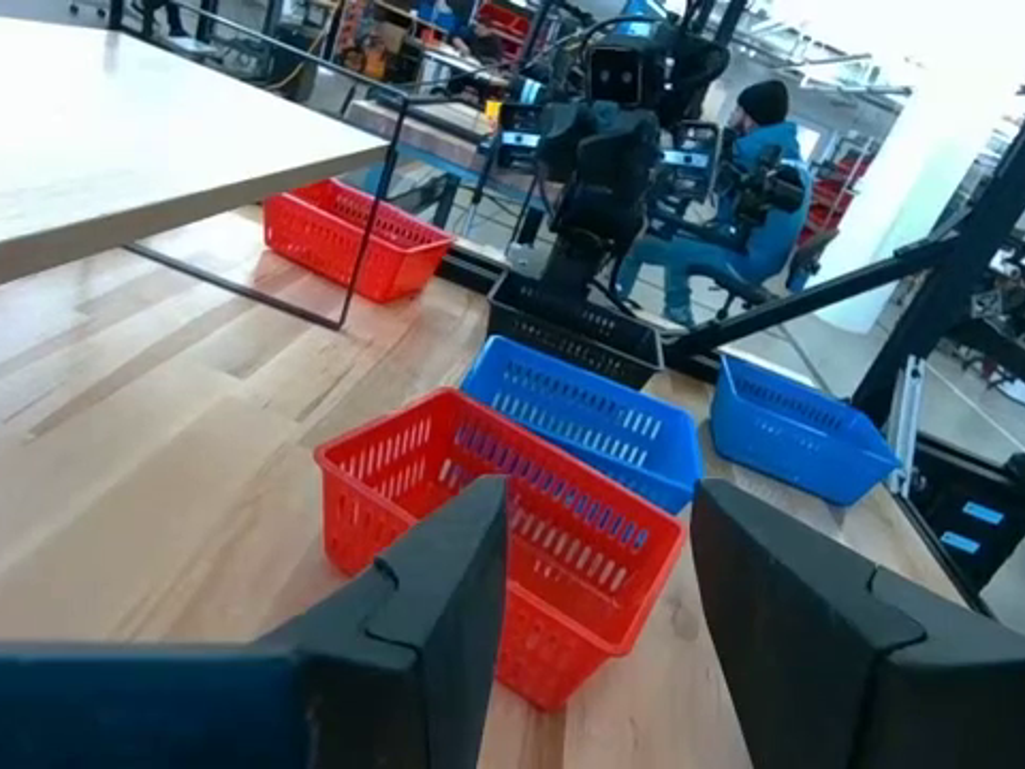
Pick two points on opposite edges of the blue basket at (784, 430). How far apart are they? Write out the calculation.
Physical size: about 15.9 cm
Edges: (714, 400), (887, 473)
Size in pixels = sqrt((887 - 714)^2 + (473 - 400)^2) = 188 px
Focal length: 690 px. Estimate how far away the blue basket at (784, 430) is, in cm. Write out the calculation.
Depth = focal length * physical size / size in pixels = 690 * 15.9 / 188 = 58.4 cm
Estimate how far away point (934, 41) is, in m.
3.38
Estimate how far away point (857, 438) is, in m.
0.65
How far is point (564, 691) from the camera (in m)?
0.28
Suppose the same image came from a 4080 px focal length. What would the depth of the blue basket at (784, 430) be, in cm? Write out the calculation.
Depth = focal length * physical size / size in pixels = 4080 * 15.9 / 188 = 345.1 cm
